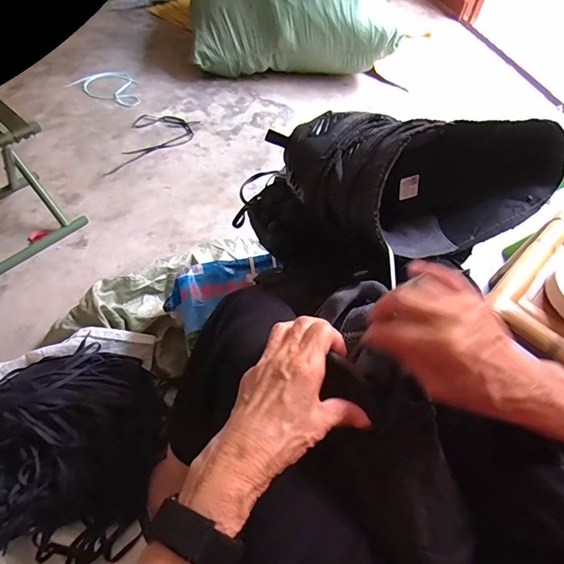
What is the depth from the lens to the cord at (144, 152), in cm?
125.5
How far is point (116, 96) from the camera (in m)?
1.405
